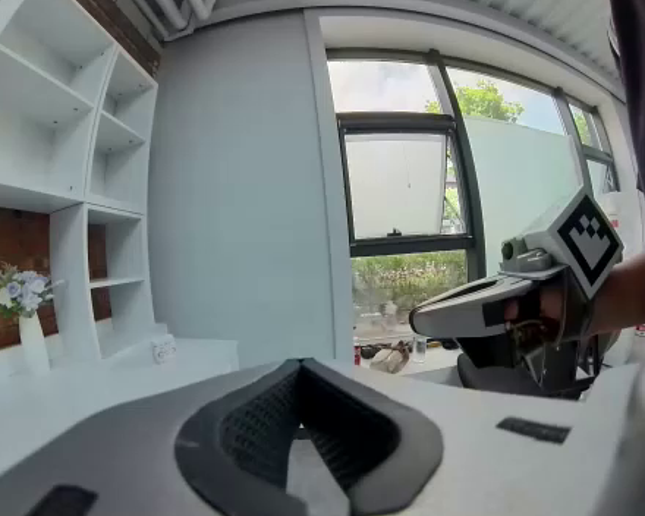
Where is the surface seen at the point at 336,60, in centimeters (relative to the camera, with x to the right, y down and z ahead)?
(14.5, -148.0, 133.7)

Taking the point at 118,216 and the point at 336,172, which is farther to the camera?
the point at 336,172

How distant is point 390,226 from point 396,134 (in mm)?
637

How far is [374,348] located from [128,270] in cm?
137.4

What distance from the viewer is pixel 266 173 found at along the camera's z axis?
1.05 meters

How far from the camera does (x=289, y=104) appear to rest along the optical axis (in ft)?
3.43

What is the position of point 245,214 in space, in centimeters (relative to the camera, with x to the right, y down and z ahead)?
(-38.3, -21.8, 105.0)

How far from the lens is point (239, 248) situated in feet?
3.46

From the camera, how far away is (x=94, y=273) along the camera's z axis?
0.69 metres

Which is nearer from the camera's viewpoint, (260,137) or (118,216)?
(118,216)

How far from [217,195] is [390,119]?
1185 millimetres

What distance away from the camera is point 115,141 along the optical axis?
614mm

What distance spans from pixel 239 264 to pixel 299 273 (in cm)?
30.6

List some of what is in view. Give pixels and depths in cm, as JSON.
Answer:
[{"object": "small white container", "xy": [164, 349], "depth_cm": 55.0}]

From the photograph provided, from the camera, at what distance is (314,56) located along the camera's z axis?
40.90 inches

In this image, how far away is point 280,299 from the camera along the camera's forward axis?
1.07 m

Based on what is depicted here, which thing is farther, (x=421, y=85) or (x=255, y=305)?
(x=421, y=85)

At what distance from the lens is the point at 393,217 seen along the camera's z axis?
1392mm
